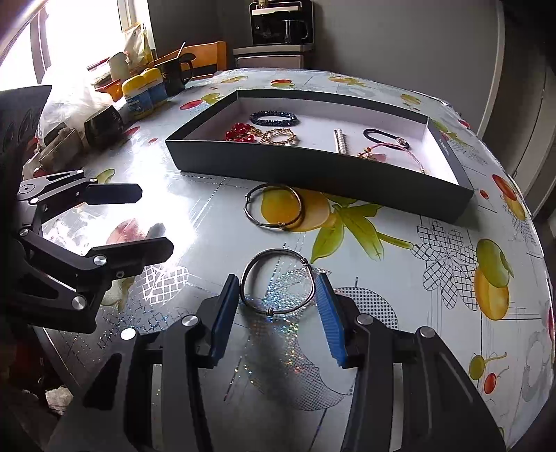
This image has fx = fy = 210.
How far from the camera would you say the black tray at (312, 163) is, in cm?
16.1 cm
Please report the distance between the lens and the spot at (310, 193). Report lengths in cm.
18.3 cm
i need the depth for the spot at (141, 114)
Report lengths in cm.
38.4 cm
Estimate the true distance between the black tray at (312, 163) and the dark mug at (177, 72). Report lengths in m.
0.591 m
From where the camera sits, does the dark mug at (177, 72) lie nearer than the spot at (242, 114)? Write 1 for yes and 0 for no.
0
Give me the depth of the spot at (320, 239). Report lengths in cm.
15.2 cm
